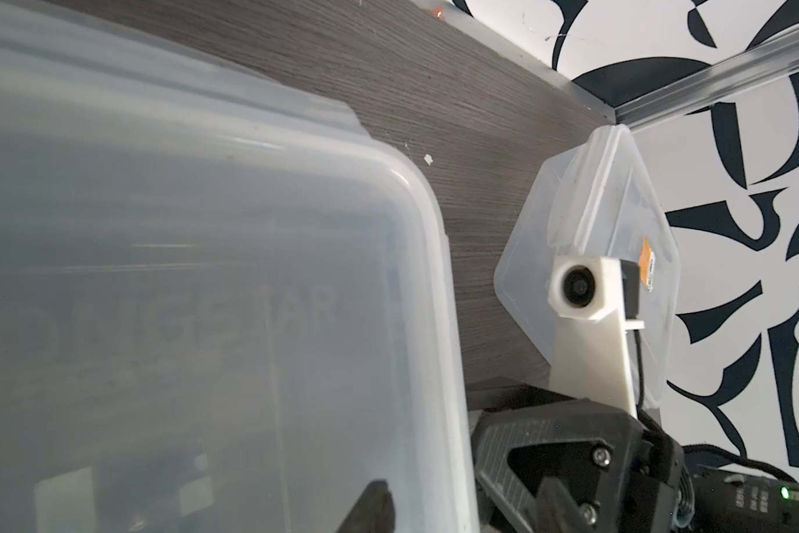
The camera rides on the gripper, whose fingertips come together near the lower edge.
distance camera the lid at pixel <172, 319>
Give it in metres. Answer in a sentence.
The distance from the camera to the lid at pixel <172, 319> is 0.155 m.

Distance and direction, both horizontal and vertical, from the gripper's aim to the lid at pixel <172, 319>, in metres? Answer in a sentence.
You point straight at the lid at pixel <172, 319> after moving 0.113 m left and 0.006 m up.

